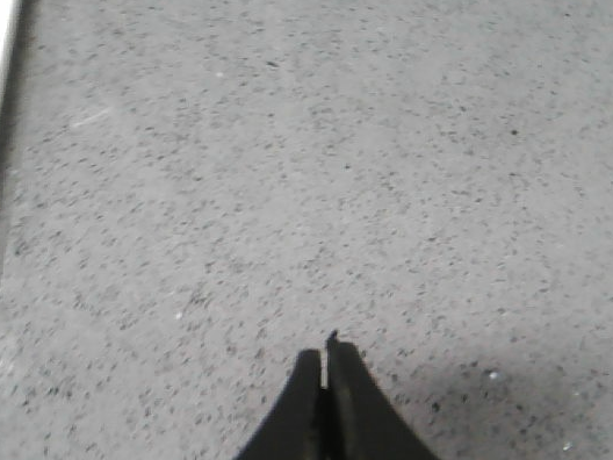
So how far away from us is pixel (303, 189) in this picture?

Around 26.3 centimetres.

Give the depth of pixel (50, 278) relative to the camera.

About 24.7 centimetres from the camera.

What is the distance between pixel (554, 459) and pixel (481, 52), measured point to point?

19.8 centimetres or so.

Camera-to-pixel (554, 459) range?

Close to 20.7 centimetres.

